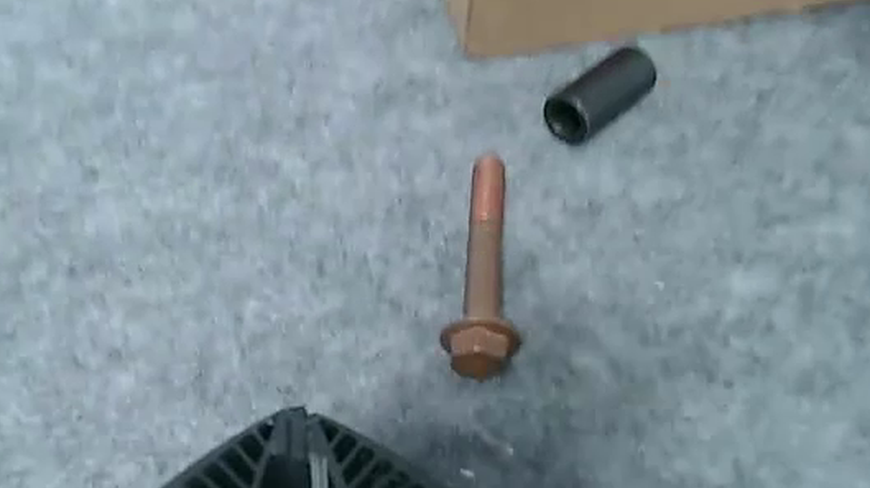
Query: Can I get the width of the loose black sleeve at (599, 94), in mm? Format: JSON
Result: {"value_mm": 17}
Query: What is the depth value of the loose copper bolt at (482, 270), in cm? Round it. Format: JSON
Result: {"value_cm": 20}
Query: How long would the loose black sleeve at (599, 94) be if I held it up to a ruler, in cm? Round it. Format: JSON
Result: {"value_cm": 4}
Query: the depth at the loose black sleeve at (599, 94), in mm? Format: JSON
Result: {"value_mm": 229}
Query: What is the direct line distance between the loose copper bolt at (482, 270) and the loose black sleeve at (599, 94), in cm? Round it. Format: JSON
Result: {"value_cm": 7}
